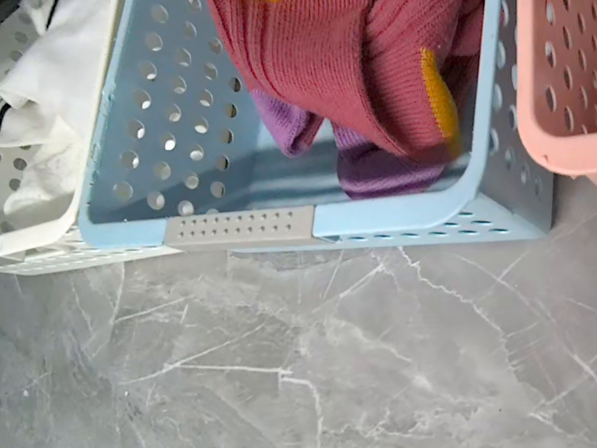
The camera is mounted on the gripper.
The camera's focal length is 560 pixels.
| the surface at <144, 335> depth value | 40.2 cm. |
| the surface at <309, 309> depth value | 31.1 cm. |
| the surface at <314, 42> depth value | 25.0 cm. |
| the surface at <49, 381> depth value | 45.9 cm. |
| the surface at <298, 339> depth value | 31.2 cm. |
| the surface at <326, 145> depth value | 32.7 cm. |
